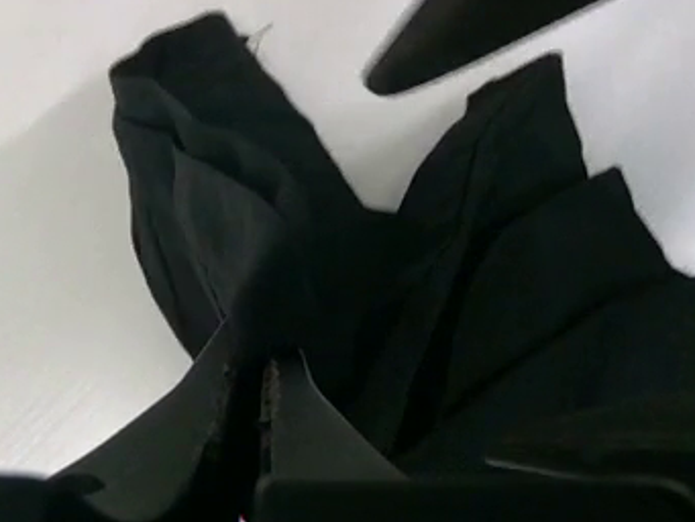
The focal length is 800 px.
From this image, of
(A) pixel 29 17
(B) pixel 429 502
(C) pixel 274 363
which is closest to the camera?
(B) pixel 429 502

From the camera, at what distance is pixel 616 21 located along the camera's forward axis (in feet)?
1.534

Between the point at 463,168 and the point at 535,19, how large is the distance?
0.271m

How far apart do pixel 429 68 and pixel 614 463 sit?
7.2 centimetres

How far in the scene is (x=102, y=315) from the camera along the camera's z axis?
0.383 metres

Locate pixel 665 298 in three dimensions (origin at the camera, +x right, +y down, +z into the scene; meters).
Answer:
(0.158, 0.019, 0.410)

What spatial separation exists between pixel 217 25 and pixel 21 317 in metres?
0.185

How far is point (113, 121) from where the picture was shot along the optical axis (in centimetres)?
39.9

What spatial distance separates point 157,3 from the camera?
42.9 centimetres

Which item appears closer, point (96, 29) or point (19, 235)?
point (19, 235)

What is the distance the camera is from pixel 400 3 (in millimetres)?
450

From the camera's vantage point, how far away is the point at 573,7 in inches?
5.38

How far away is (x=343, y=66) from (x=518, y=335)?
171 mm

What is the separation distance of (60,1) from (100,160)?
0.096m

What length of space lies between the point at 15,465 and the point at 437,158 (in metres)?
0.253

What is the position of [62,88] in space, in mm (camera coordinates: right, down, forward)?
(-150, -91, 409)

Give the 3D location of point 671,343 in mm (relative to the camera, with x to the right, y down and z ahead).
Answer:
(158, 40, 405)

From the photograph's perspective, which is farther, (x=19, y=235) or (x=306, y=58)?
(x=306, y=58)

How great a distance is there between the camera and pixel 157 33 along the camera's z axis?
1.381 feet

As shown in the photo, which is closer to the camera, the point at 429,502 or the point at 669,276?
the point at 429,502

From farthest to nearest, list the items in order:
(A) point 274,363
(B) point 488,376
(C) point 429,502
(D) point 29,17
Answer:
(D) point 29,17
(B) point 488,376
(A) point 274,363
(C) point 429,502

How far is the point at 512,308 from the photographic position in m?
0.390

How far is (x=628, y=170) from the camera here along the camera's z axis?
0.444m
